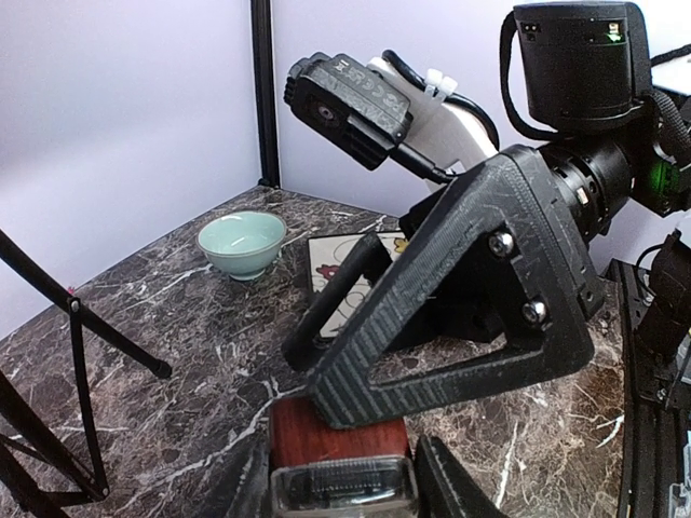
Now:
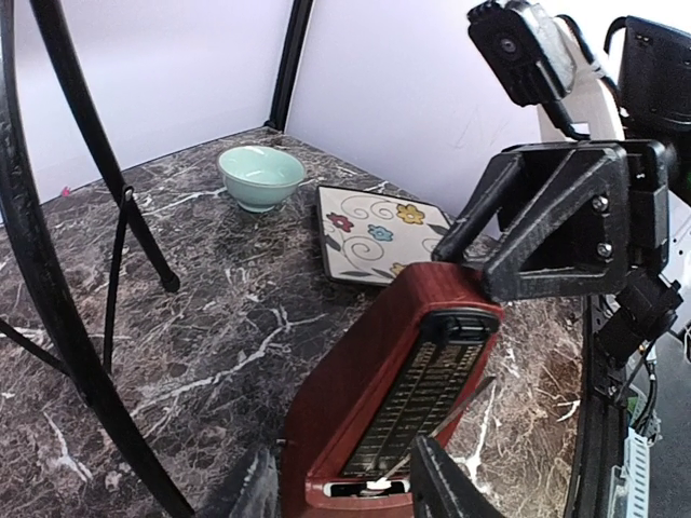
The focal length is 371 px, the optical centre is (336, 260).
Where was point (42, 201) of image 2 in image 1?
[48, 305]
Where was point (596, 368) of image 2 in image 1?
[640, 371]
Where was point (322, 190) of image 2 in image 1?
[312, 242]
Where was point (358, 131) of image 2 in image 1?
[349, 168]
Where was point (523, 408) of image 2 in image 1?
[553, 442]
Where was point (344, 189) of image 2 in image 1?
[337, 235]
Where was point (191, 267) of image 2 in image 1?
[183, 349]
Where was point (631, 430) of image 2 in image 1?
[689, 433]
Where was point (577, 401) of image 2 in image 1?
[620, 417]
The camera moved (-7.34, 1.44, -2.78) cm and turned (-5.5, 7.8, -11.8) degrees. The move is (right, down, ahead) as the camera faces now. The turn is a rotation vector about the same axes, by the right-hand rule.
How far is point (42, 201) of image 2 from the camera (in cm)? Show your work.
Same point in image 1: (48, 305)
Lens distortion: too large to triangulate
Depth by eye ≈ 41.6 cm
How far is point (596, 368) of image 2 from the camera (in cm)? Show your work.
Same point in image 1: (640, 371)
Lens distortion: too large to triangulate
Depth by eye ≈ 39.0 cm
